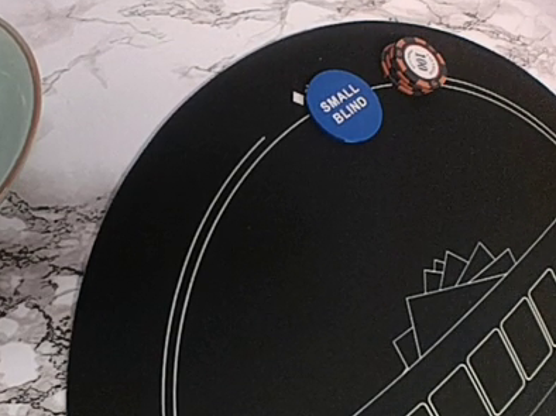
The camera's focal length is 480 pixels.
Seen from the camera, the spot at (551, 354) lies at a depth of 28 centimeters.
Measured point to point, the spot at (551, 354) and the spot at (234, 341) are 22 centimeters apart.
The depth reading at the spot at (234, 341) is 22 centimeters.
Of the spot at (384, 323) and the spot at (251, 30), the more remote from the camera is the spot at (251, 30).
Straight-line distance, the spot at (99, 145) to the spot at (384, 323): 18 centimeters.
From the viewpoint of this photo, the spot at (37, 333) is 20 centimeters away.
